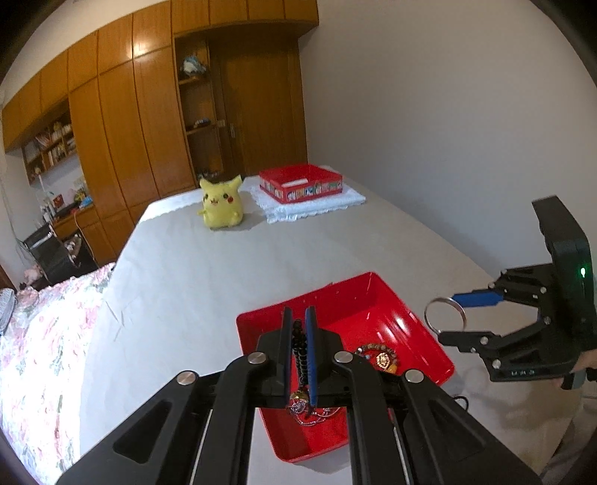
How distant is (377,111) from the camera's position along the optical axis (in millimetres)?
1276

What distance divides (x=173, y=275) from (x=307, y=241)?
0.360 m

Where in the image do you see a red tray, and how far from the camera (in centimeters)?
(376, 299), 40.1 centimeters

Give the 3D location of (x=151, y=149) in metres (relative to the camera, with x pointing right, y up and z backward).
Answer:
(-1.290, 0.916, -1.549)

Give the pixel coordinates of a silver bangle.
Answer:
(429,317)

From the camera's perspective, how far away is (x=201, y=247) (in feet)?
2.010

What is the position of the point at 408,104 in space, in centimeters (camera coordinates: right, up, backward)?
(64.0, 86.9, -100.1)

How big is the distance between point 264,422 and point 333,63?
7.434 ft

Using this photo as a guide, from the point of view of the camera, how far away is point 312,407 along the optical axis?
26.3 cm

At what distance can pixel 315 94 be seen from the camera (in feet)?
6.516

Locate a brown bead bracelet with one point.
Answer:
(376, 353)

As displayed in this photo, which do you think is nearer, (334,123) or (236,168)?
(334,123)

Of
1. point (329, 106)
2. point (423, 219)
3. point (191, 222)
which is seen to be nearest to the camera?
point (191, 222)

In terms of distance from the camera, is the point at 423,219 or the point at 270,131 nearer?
the point at 423,219

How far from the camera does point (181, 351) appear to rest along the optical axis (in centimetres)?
34.6

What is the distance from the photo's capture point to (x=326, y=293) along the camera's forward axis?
37.7 cm

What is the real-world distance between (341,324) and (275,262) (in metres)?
0.226

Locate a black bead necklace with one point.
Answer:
[301, 350]

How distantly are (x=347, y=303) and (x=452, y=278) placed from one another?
0.274m

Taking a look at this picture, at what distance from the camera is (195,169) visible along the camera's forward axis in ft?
6.704

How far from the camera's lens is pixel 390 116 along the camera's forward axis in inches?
46.77
